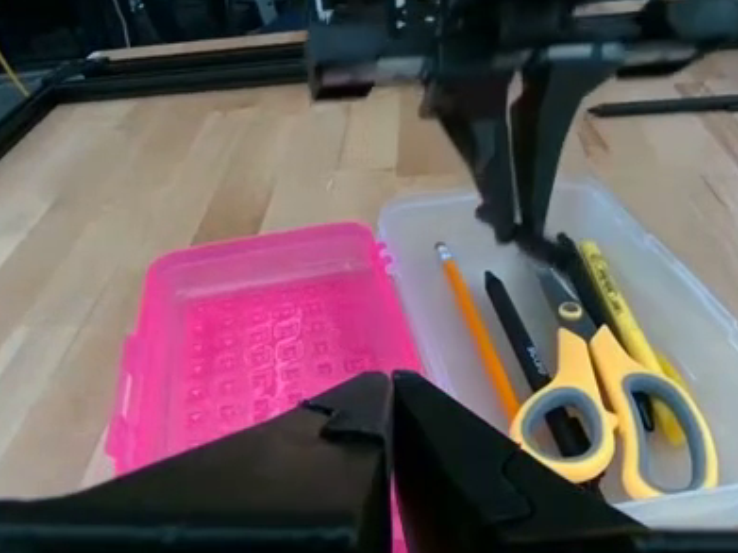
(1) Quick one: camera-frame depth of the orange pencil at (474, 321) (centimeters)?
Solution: 32.5cm
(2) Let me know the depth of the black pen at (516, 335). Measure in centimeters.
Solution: 31.2cm
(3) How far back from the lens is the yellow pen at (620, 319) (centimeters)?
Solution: 31.4cm
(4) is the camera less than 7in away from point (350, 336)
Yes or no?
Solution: No
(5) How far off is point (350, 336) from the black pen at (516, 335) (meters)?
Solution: 0.086m
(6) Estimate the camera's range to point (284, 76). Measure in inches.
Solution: 25.2in
